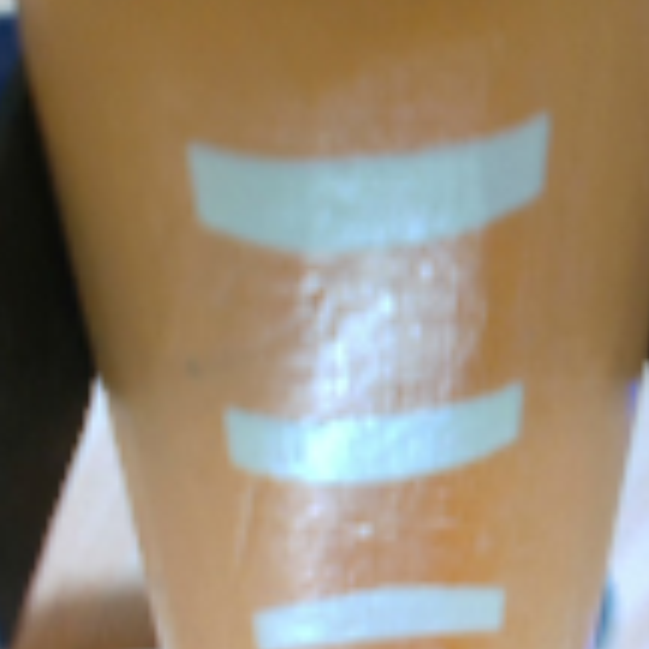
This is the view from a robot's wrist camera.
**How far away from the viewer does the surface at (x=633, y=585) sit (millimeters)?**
355 millimeters.

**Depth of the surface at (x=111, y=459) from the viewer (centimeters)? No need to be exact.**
The camera is 27 centimeters from the surface at (x=111, y=459).

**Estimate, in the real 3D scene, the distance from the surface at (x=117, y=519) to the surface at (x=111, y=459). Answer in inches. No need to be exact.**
Best guess: 1 inch.

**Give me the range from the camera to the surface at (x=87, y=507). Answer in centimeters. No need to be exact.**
That's 28 centimeters.

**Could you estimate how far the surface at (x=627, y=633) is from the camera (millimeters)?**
373 millimeters.

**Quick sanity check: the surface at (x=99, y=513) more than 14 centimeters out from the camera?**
yes

